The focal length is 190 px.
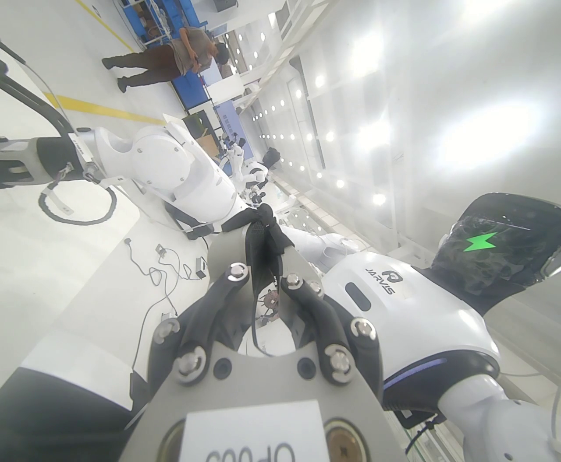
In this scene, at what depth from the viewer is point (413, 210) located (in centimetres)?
381.8

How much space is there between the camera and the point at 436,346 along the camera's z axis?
29.6 cm

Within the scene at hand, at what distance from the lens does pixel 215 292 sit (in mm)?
88

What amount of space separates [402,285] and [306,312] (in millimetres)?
381

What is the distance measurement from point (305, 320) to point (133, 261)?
5.641 ft

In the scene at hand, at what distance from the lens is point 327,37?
168.10 inches

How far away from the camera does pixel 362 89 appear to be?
3.797m

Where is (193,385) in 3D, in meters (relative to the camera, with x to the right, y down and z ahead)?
(-0.023, 0.047, 0.059)

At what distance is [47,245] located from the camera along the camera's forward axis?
32.8 centimetres

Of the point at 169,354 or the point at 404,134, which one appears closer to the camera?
the point at 169,354

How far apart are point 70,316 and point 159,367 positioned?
1.335 metres

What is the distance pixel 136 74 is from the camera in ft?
9.805

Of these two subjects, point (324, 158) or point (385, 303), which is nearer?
point (385, 303)

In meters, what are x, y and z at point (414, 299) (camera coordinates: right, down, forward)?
(0.258, 0.124, 0.347)

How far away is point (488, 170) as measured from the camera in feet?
7.678

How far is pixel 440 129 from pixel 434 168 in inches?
22.65

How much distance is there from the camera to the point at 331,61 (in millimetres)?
4325

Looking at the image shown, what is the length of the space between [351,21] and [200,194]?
5.182 meters

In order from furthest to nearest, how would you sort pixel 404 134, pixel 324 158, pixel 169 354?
1. pixel 324 158
2. pixel 404 134
3. pixel 169 354

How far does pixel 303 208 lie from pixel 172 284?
5654 millimetres

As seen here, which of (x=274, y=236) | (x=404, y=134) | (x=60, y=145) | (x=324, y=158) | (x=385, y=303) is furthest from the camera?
(x=324, y=158)

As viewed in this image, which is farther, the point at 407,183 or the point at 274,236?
the point at 407,183

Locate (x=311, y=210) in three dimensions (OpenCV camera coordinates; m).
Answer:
(1.446, -0.672, 6.762)
